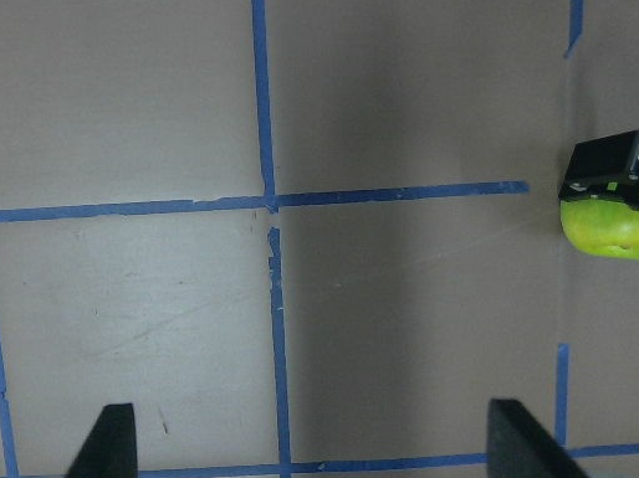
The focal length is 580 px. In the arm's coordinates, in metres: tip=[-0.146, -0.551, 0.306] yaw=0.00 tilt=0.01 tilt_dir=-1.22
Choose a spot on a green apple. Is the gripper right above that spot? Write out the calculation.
Green apple: pixel (603, 229)
Where the gripper would land: (280, 231)
Error right in the image ≈ 0.226 m
Error up in the image ≈ 0.006 m
Image right, in the arm's axes = (cos(yaw), sin(yaw)) = (cos(0.00), sin(0.00)) = (1.000, 0.000)
Image up, in the arm's axes = (-sin(yaw), cos(yaw)) = (0.000, 1.000)
Move = error right × image right + error up × image up = 0.226 × (1.000, 0.000) + 0.006 × (0.000, 1.000) = (0.226, 0.006) m
New position = tip + move = (-0.146, -0.551) + (0.226, 0.006) = (0.080, -0.545) m
Distance to move = √(0.226² + 0.006²) = 0.226 m
Lined up (within 0.02 m)? 0.226 ≥ 0.02, so no
